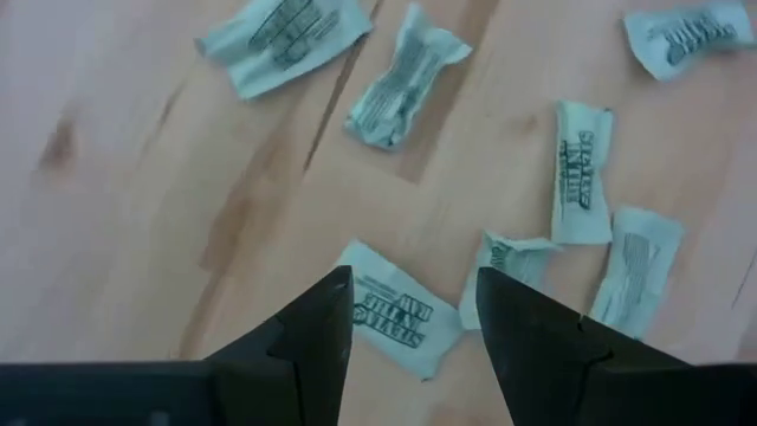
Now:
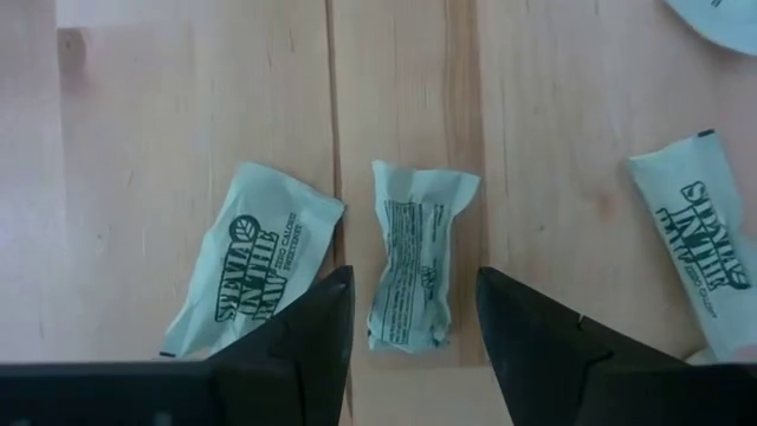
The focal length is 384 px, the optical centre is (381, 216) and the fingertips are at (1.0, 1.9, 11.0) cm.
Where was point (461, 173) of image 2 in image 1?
[461, 42]
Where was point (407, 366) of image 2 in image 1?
[359, 156]
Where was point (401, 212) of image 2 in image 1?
[414, 43]
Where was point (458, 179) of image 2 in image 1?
[457, 45]
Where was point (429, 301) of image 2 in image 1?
[400, 113]
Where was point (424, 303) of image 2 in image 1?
[396, 111]
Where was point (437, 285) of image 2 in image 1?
[410, 104]
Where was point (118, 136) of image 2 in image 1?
out of view
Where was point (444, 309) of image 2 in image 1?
[406, 123]
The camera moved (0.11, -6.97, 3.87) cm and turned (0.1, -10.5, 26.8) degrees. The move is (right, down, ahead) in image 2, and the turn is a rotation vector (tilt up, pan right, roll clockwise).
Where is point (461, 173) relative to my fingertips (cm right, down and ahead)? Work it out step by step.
Match in image 1: (461, 42)
Lens distortion: small
With the camera's turn undone = (461, 42) rotated by (-0.1, 10.5, -26.8) degrees = (443, 2)
Shift in y = 2 − 173 = -171 px
Pixels from centre = 2 − 216 = -214 px
Depth = (focal length × move down − pixels from centre × move ahead) ÷ shift = (384 × (-6.97) − (-214) × 3.87) ÷ (-171) = (-2676.48 − (-828.18)) ÷ (-171) = -1848.3 ÷ (-171) = 10.8 cm
Right of the camera = (x − centre x) × depth ÷ focal length = (461 − 381) × 10.8 ÷ 384 = 2.2 cm
Down from the camera = (y − centre y) × depth ÷ focal length = (173 − 216) × 10.8 ÷ 384 = -1.2 cm
Offset = (right, down, depth) − fingertips = (2.2, -1.2, 10.8) − (1.0, 1.9, 11.0) = (1.2, -3.1, -0.2) cm
Between the fingers? no
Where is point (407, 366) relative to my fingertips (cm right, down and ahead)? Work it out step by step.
Match in image 1: (359, 156)
Lens distortion: small
With the camera's turn undone = (359, 156) rotated by (-0.1, 10.5, -26.8) degrees = (402, 157)
Shift in y = 157 − 366 = -209 px
Pixels from centre = 157 − 216 = -59 px
Depth = (focal length × move down − pixels from centre × move ahead) ÷ shift = (384 × (-6.97) − (-59) × 3.87) ÷ (-209) = (-2676.48 − (-228.33)) ÷ (-209) = -2448.15 ÷ (-209) = 11.7 cm
Right of the camera = (x − centre x) × depth ÷ focal length = (407 − 381) × 11.7 ÷ 384 = 0.8 cm
Down from the camera = (y − centre y) × depth ÷ focal length = (366 − 216) × 11.7 ÷ 384 = 4.6 cm
Offset = (right, down, depth) − fingertips = (0.8, 4.6, 11.7) − (1.0, 1.9, 11.0) = (-0.2, 2.7, 0.7) cm
Between the fingers? no
